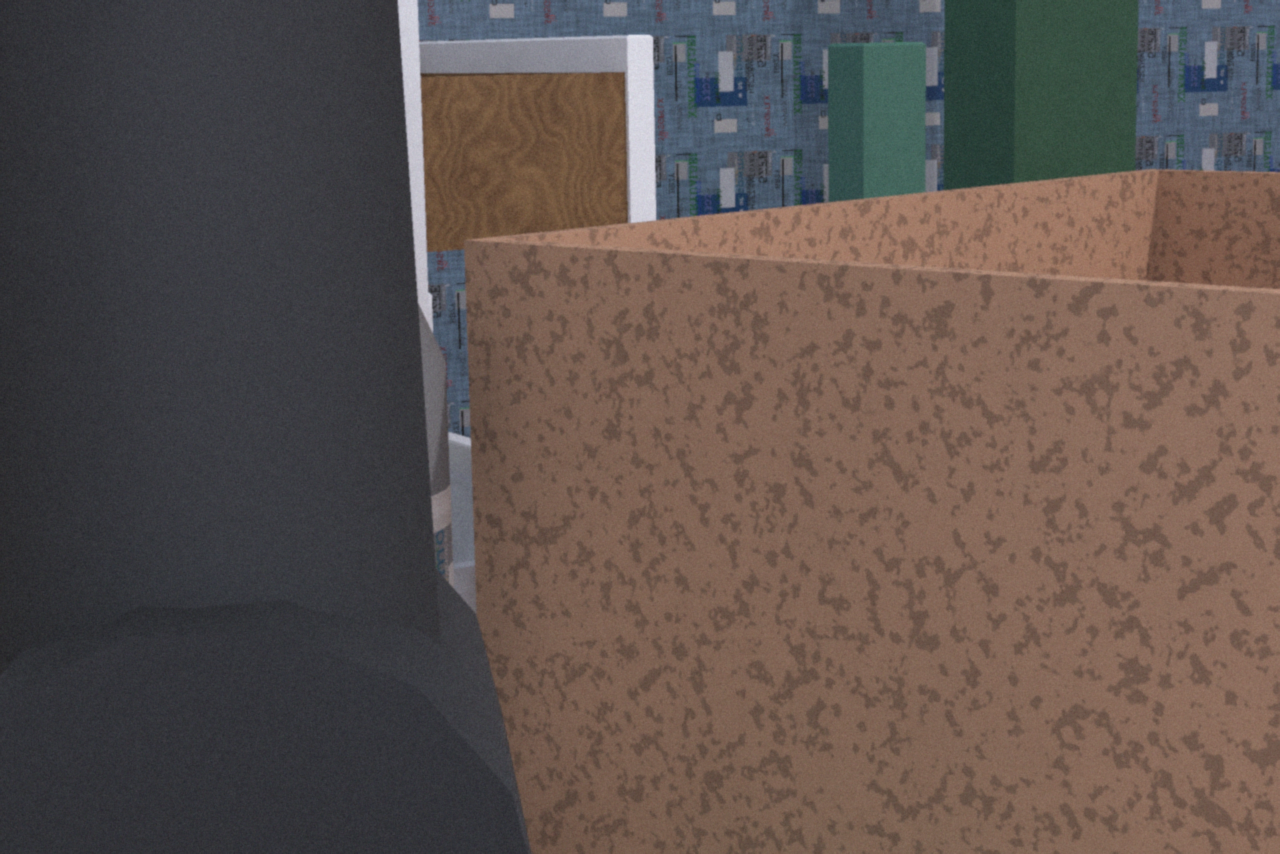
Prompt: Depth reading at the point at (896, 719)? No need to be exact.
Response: I'd say 22 in.

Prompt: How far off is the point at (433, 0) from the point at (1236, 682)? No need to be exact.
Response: Looks like 132 in.

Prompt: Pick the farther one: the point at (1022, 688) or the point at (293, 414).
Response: The point at (1022, 688), I'd say.

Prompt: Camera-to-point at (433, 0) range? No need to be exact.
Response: 146 in from the camera.

